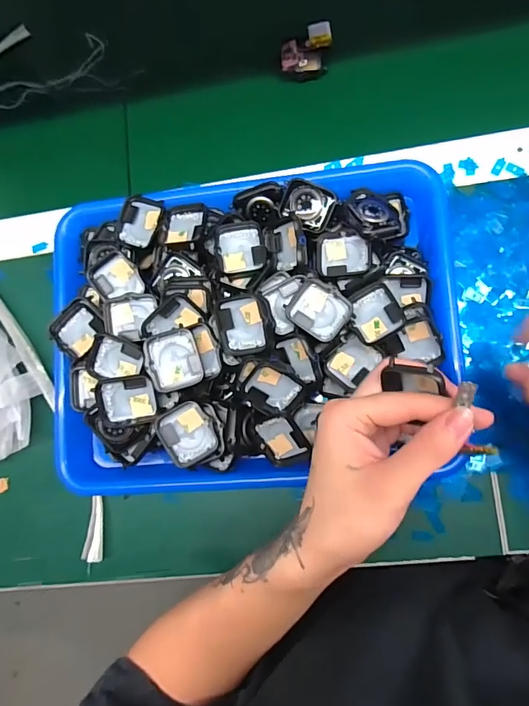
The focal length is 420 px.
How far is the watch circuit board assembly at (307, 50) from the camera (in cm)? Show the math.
Edge pixels: (308, 25), (308, 79)
Actual size ≈ 4.9 cm
Size in pixels = 79 − 25 = 54 px
Depth = focal length × actual size / size in pixels = 420 × 4.9 / 54 = 38.1 cm
